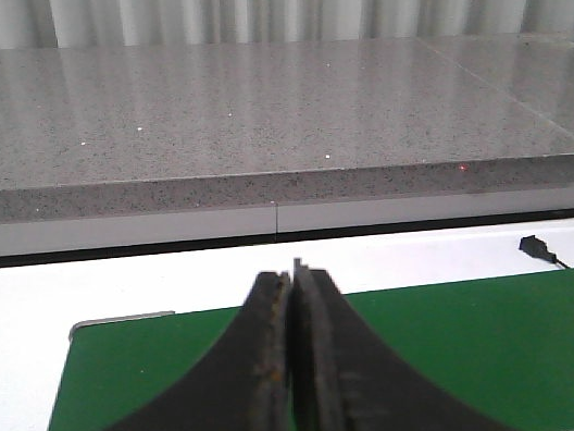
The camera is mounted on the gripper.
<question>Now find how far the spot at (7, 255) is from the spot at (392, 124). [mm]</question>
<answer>493</answer>
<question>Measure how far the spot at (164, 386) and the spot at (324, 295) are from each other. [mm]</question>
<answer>301</answer>
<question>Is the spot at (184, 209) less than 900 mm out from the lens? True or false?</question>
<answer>True</answer>
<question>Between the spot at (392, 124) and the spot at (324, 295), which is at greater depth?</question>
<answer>spot at (392, 124)</answer>
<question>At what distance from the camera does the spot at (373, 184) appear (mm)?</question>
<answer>609</answer>
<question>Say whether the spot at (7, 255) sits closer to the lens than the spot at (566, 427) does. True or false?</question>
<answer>False</answer>
